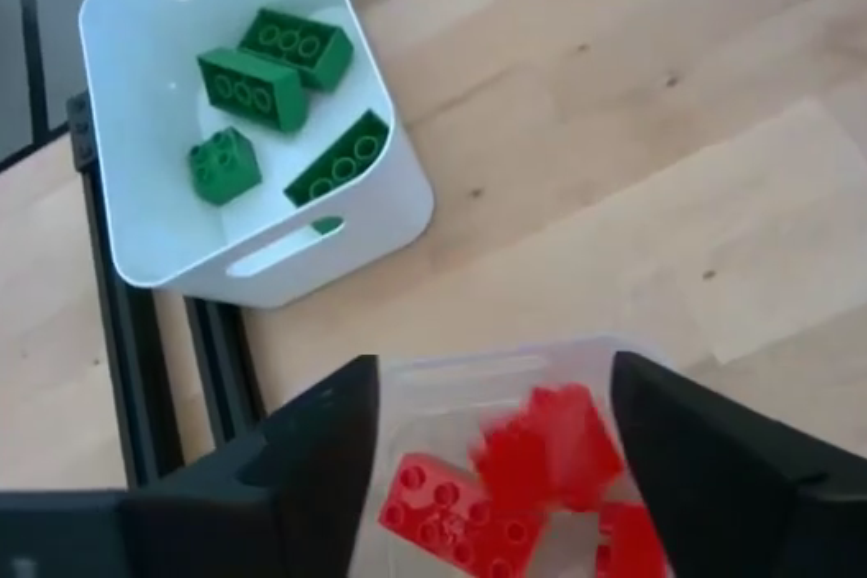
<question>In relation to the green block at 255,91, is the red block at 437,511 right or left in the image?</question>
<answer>right</answer>
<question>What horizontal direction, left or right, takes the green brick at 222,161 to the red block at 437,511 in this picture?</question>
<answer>right</answer>
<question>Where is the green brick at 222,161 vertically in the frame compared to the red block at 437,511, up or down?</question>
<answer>up</answer>
